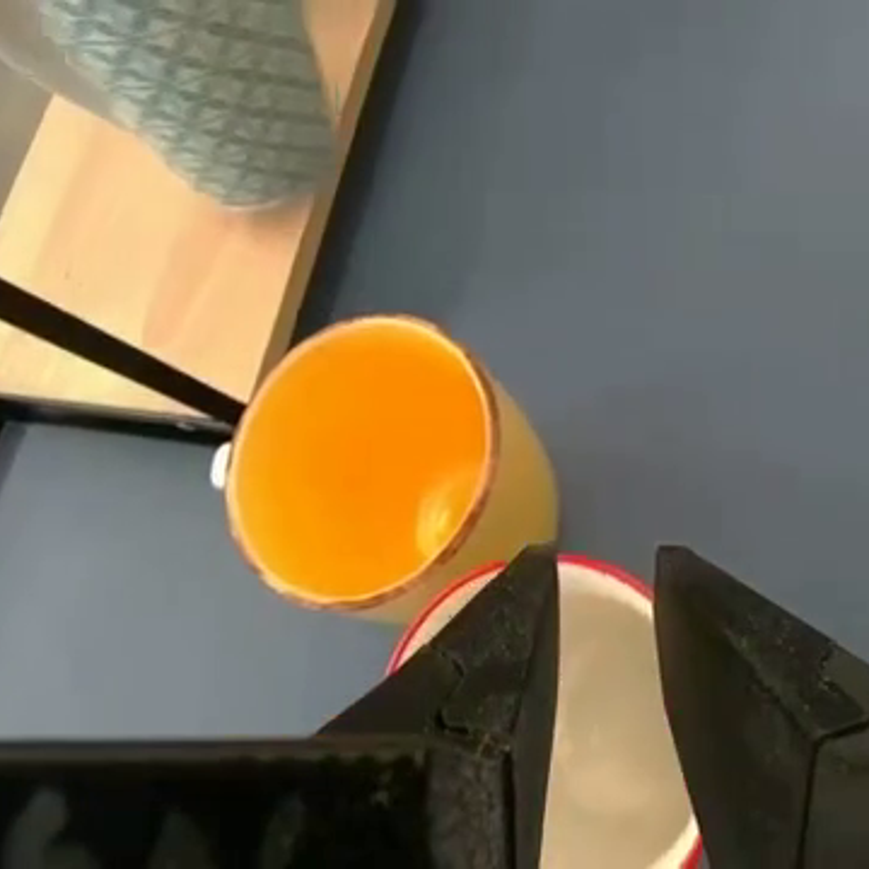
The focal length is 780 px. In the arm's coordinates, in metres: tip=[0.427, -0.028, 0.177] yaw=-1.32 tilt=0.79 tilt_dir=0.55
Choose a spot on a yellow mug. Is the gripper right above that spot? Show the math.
Yellow mug: at (387, 474)
Going straight down, the gripper lands at: (719, 690)
Offset right in the picture ≈ -0.108 m
Offset up in the picture ≈ 0.074 m
Picture right, in the arm's axes = (cos(yaw), sin(yaw)) = (cos(-1.32), sin(-1.32)) = (0.248, -0.969)
Picture up, in the arm's axes = (-sin(yaw), cos(yaw)) = (0.969, 0.248)
Move = offset right * picture right + offset up * picture up = -0.108 * (0.248, -0.969) + 0.074 * (0.969, 0.248) = (0.045, 0.123) m
New position = tip + move = (0.427, -0.028) + (0.045, 0.123) = (0.472, 0.095) m
Distance to move = sqrt(0.045^2 + 0.123^2) = 0.131 m
Lined up (within 0.02 m)? 0.131 >= 0.02, so no
